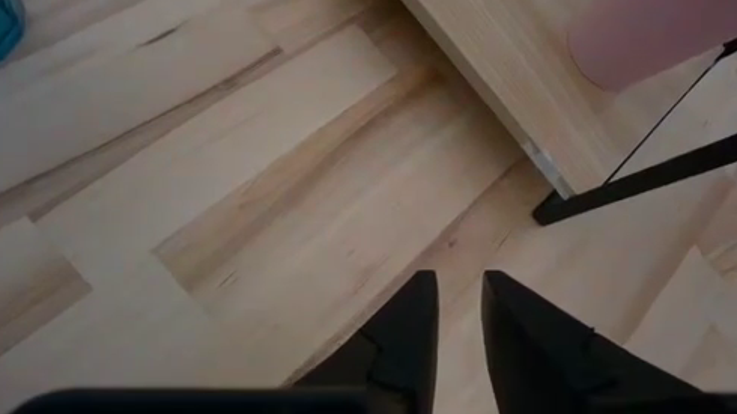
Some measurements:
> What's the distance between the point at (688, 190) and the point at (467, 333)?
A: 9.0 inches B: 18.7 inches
A: 9.0 inches
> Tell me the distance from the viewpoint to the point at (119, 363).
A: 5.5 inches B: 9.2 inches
B: 9.2 inches
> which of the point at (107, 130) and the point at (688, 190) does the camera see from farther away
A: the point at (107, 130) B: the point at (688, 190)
B: the point at (688, 190)
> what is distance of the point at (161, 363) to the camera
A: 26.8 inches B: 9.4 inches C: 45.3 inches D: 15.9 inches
B: 9.4 inches
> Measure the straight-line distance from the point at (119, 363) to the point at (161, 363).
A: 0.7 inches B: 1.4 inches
A: 0.7 inches
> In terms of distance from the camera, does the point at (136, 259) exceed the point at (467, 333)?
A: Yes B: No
B: No
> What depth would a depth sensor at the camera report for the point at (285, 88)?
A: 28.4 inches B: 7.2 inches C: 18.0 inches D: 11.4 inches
D: 11.4 inches
